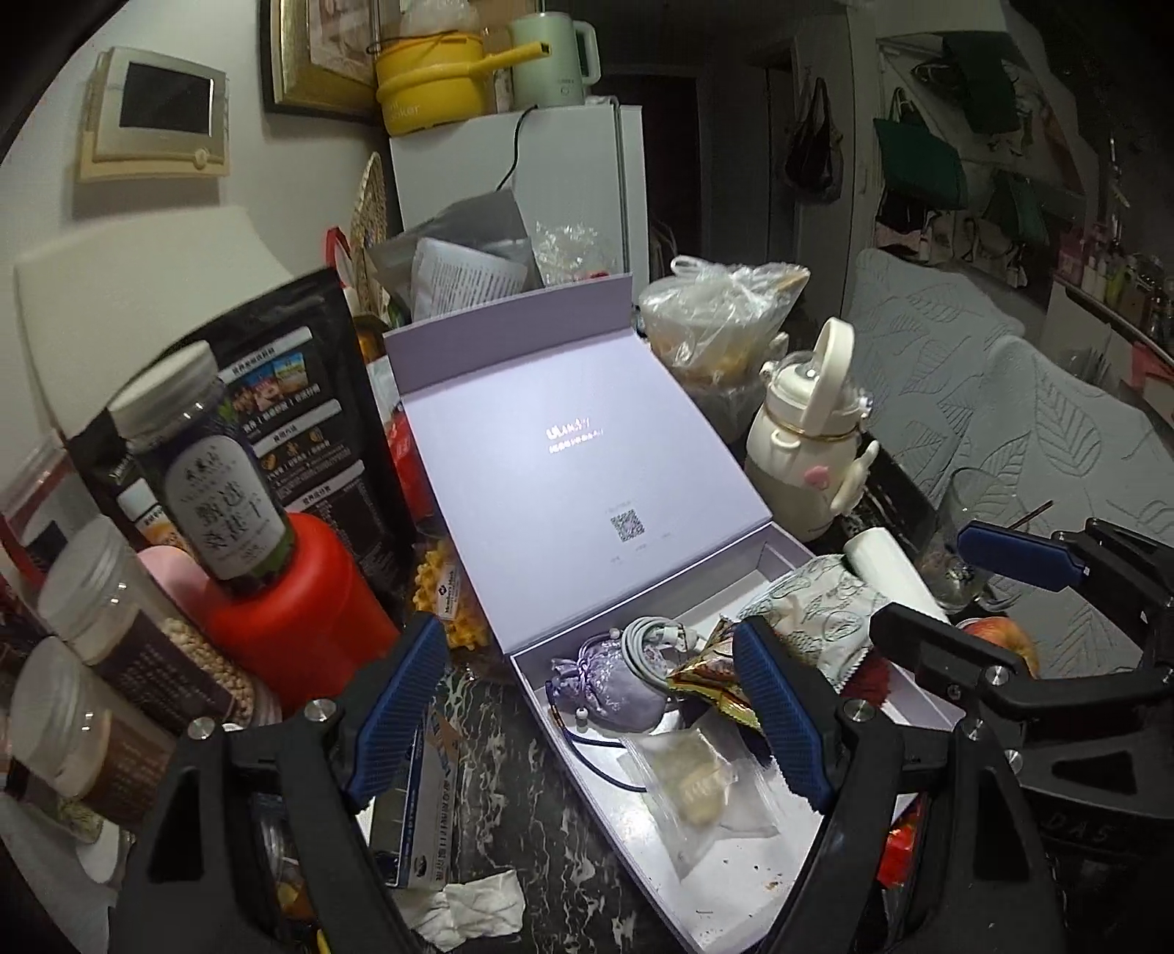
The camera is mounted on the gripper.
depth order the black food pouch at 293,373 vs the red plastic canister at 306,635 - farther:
The black food pouch
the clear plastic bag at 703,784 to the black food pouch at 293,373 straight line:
0.355 m
